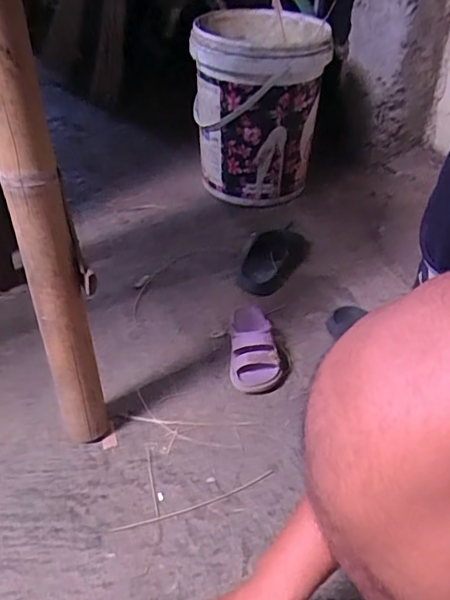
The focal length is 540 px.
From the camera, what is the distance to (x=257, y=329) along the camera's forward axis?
2.996 ft

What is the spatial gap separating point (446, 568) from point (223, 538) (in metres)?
0.477

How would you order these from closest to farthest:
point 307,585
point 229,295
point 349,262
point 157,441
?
1. point 307,585
2. point 157,441
3. point 229,295
4. point 349,262

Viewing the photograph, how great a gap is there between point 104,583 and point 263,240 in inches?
28.70

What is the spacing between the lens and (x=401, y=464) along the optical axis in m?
0.229

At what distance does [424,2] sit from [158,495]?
1.194m

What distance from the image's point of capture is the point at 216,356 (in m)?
0.938

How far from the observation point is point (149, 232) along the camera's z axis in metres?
1.269

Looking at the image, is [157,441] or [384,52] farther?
[384,52]

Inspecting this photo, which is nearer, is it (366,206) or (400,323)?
(400,323)

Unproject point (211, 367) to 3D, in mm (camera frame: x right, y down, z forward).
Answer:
(-23, 116, 918)

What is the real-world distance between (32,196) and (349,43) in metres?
1.177

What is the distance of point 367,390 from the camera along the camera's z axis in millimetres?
240

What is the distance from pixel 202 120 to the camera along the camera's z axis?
129.9 centimetres

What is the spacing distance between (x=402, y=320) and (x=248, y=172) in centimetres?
109.2

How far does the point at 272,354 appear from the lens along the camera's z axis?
0.884m

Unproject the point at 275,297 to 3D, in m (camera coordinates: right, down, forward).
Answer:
(0.101, -0.004, 1.071)

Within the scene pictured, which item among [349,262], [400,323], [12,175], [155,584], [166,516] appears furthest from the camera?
[349,262]

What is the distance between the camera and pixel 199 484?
73.9 centimetres

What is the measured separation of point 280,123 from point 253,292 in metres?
0.409

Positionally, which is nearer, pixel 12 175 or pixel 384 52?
pixel 12 175

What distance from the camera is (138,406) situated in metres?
0.841

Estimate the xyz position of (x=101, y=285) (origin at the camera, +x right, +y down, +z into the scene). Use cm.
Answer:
(-24.4, -2.9, 107.4)
